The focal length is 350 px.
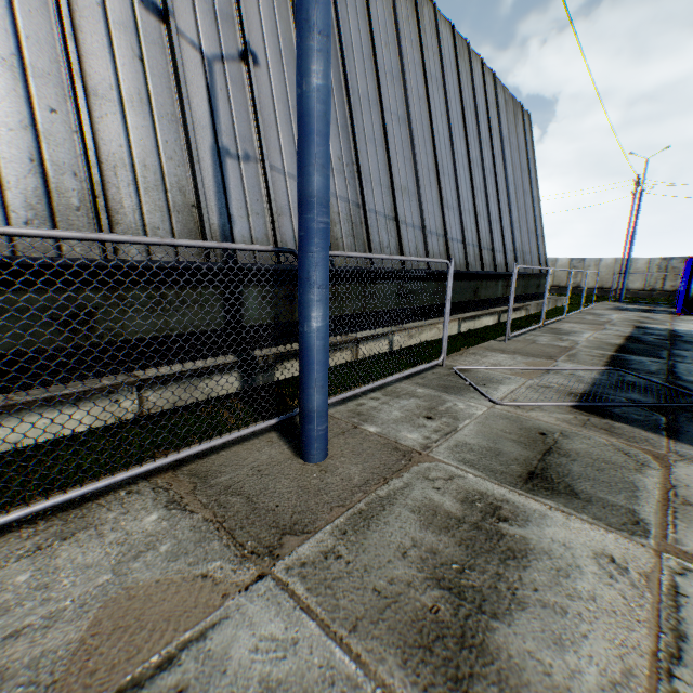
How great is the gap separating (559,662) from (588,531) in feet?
4.02

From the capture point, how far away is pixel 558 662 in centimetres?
178

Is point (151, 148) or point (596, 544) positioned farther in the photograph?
point (151, 148)

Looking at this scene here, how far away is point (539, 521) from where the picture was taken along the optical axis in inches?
110

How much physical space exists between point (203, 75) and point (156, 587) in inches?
290

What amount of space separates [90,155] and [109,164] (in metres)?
0.27

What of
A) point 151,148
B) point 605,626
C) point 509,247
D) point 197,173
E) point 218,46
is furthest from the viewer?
point 509,247

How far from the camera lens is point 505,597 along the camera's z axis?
213 cm

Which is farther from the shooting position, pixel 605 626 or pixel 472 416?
pixel 472 416

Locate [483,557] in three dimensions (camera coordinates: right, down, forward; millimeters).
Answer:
(961, 1478, 2432)

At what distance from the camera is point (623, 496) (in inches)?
123

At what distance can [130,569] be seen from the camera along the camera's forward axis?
2279mm

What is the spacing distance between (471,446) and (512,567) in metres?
1.69

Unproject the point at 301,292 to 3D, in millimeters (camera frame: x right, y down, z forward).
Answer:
(-420, -502, 3242)

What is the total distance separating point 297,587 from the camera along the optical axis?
2172mm

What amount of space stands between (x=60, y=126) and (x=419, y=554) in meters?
6.38

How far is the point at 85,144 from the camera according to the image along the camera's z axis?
184 inches

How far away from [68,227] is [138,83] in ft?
8.38

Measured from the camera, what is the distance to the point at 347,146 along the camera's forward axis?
338 inches

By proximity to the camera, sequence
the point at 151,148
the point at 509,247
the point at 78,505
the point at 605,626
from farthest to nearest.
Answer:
the point at 509,247
the point at 151,148
the point at 78,505
the point at 605,626

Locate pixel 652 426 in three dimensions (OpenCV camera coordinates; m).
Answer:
(4.08, 1.06, 4.62)

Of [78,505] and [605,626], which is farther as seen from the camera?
[78,505]

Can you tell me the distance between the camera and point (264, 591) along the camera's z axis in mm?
2139
